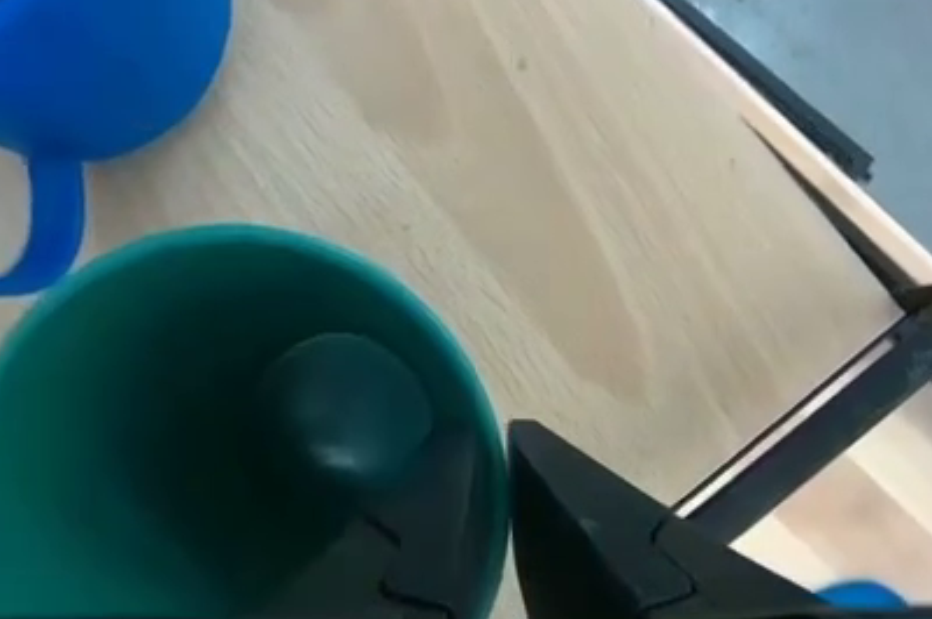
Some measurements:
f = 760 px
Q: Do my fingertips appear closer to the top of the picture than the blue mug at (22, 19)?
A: no
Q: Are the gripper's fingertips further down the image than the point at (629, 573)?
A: no
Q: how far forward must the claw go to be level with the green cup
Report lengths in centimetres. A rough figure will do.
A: 1 cm
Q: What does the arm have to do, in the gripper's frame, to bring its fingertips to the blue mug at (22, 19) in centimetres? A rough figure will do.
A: left: 7 cm, up: 6 cm, forward: 2 cm
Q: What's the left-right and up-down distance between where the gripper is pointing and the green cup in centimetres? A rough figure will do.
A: left: 6 cm, down: 2 cm
